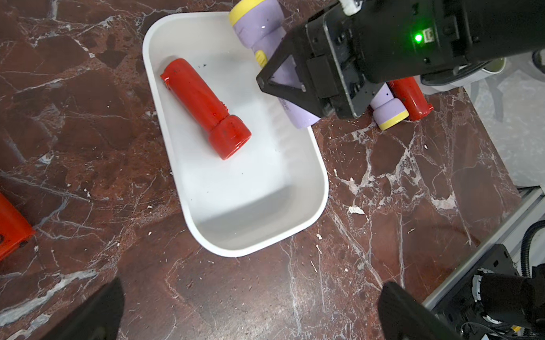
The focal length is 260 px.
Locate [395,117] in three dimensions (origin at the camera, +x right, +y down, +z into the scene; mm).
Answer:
(190, -80, 428)

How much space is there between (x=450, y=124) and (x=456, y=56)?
467mm

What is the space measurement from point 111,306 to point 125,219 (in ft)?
0.678

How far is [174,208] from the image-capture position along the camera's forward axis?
0.292 meters

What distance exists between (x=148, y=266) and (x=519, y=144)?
0.767 meters

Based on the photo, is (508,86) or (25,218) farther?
(508,86)

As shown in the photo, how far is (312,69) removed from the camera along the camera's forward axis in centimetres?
17.2

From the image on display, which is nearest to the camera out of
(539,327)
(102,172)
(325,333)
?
(102,172)

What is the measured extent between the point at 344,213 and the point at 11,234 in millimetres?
367

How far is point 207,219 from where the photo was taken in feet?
0.996

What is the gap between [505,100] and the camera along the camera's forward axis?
614mm

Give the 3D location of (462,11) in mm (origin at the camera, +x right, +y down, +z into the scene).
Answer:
(93, -74, 133)

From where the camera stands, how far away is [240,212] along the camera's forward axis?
0.323m

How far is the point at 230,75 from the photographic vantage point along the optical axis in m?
0.352

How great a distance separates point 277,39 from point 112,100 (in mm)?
197

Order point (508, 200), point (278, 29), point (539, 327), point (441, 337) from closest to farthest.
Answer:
point (441, 337) < point (278, 29) < point (539, 327) < point (508, 200)

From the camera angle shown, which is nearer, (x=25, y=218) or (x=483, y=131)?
(x=25, y=218)

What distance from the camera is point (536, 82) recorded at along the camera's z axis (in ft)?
1.856

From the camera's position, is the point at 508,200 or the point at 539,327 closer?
the point at 539,327

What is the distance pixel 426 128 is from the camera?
0.512 m

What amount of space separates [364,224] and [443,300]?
0.521 ft

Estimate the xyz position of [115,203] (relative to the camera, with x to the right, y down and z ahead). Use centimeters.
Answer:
(-16.5, 3.2, 26.7)

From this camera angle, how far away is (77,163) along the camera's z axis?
257 millimetres
